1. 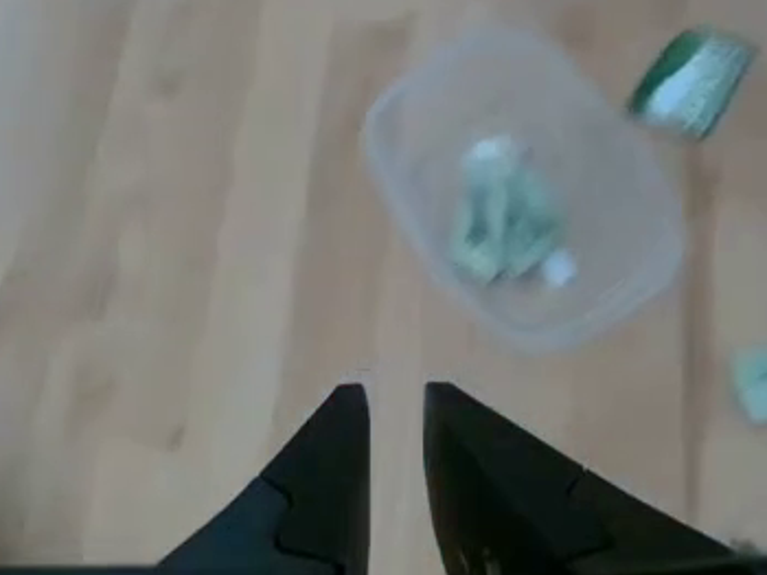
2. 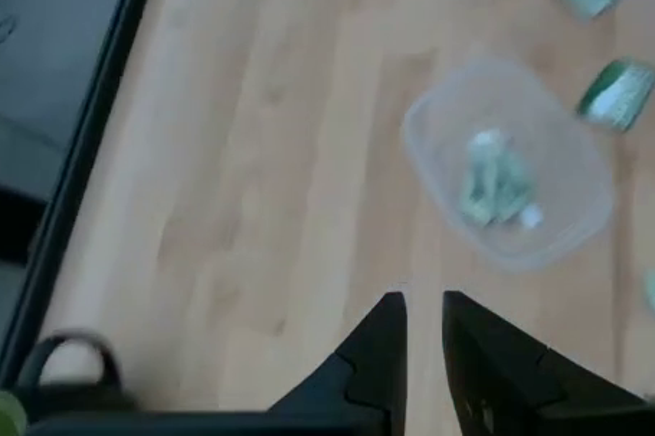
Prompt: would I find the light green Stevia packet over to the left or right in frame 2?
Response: Right.

